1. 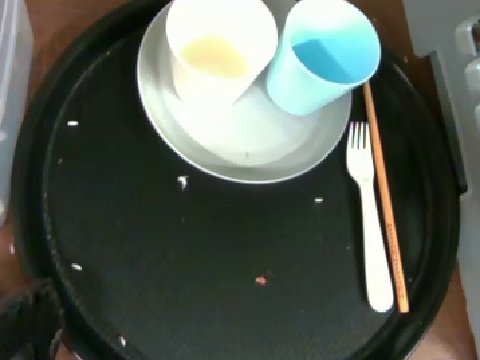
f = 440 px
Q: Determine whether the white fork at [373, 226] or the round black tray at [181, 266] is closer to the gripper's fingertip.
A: the round black tray
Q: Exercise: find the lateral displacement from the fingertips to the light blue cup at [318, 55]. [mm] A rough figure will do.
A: 37 mm right
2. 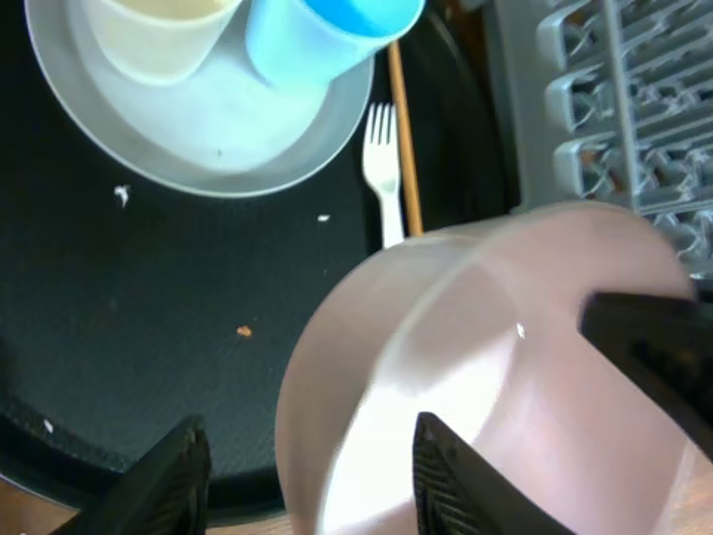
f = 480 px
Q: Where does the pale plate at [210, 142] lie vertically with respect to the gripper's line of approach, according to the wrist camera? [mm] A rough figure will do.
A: 17 mm up
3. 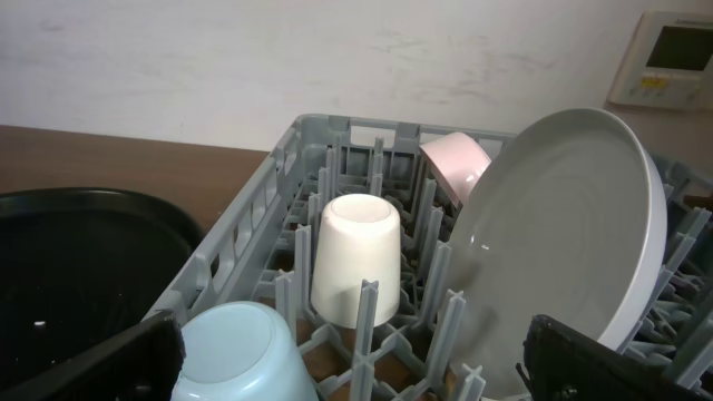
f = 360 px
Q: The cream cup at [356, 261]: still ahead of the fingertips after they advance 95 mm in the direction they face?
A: yes
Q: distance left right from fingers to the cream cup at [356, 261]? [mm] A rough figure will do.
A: 1 mm right
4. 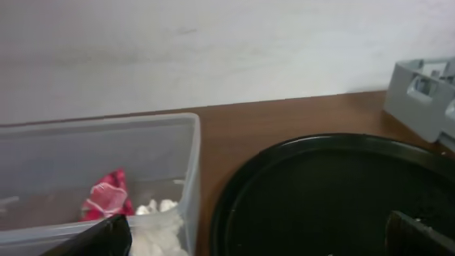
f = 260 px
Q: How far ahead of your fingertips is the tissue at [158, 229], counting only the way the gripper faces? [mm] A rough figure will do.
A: 89 mm
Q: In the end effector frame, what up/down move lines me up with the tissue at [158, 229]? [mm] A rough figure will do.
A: 95 mm down
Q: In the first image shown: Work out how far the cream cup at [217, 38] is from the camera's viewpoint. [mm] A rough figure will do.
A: 351 mm
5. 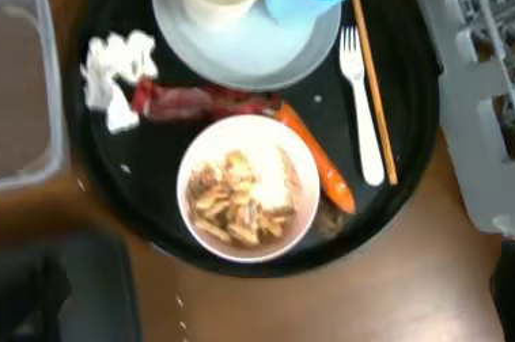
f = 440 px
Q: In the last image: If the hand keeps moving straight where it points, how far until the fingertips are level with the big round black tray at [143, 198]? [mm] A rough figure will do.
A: 239 mm
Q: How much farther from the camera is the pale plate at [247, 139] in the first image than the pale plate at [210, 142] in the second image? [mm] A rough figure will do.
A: 100 mm
